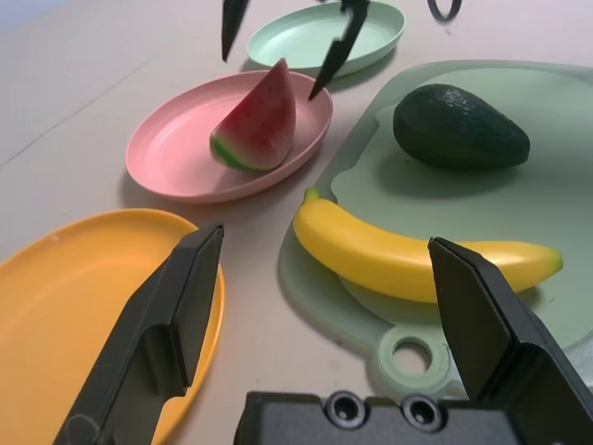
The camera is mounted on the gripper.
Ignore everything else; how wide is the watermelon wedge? 7.3 centimeters.
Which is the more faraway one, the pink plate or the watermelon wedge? The pink plate.
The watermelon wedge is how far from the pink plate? 11.5 centimeters.
